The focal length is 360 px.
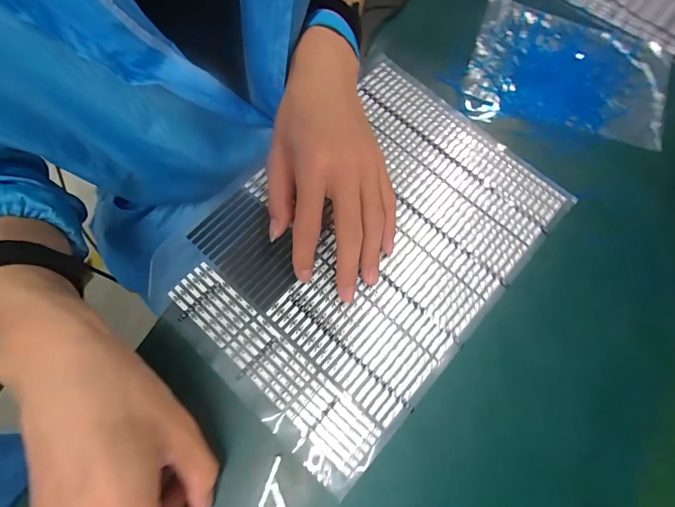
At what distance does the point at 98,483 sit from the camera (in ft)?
0.58

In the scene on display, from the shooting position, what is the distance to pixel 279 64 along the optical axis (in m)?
0.28

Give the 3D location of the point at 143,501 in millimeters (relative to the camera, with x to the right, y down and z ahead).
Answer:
(-97, 125, 184)

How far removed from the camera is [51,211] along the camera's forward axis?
0.893 ft

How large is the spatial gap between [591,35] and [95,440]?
542 mm

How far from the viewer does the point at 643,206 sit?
14.30 inches

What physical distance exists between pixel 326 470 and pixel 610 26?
518mm

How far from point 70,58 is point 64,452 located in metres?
0.21

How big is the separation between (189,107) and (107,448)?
0.23 metres

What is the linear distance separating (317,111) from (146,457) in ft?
0.78

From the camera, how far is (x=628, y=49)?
1.236 feet

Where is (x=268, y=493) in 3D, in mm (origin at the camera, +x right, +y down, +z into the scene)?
(-46, 162, 246)

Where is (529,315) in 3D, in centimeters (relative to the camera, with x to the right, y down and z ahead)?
(27.0, 8.7, 50.1)

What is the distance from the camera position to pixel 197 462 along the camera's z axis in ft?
0.72

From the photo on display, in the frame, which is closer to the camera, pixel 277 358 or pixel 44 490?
pixel 44 490

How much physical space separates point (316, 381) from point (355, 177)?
0.15 metres

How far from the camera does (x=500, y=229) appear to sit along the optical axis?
307 millimetres

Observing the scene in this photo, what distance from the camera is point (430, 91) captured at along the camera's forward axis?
353mm

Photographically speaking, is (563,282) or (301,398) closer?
(301,398)

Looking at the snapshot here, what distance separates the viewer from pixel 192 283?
0.29 meters

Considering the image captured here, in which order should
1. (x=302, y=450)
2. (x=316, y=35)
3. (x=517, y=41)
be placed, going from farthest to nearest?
(x=517, y=41) → (x=316, y=35) → (x=302, y=450)

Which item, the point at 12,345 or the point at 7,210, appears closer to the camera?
the point at 12,345

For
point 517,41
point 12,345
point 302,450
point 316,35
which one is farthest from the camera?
point 517,41
